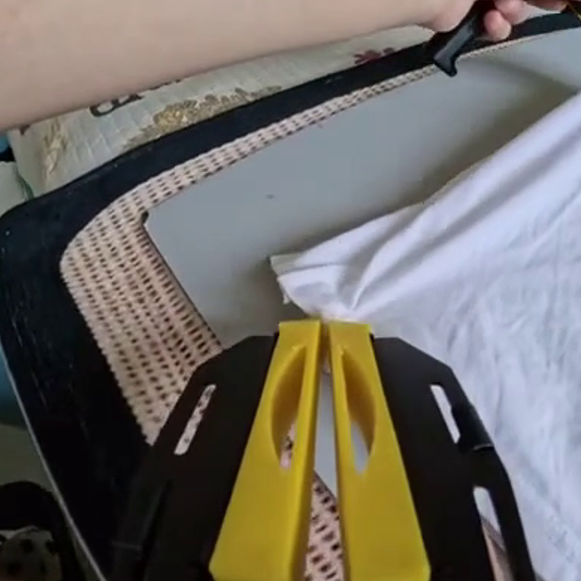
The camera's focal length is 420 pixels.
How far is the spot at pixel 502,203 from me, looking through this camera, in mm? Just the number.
237
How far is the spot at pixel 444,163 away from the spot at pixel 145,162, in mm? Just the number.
218
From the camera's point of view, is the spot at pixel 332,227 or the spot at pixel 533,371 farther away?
spot at pixel 332,227
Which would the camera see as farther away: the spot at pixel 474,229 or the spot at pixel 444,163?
spot at pixel 444,163
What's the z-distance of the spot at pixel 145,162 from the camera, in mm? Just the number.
308
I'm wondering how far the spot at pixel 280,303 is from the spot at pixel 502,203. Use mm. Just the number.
147
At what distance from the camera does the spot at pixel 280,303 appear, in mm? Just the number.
229
